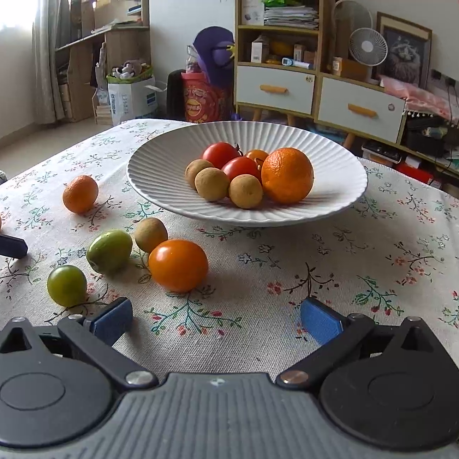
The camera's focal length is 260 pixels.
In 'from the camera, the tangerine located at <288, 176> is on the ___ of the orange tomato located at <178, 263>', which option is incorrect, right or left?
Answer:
left
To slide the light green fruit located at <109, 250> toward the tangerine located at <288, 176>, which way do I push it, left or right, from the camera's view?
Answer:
right
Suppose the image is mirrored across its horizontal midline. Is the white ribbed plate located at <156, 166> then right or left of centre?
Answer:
left
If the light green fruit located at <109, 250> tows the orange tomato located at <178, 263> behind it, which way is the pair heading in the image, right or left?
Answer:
left
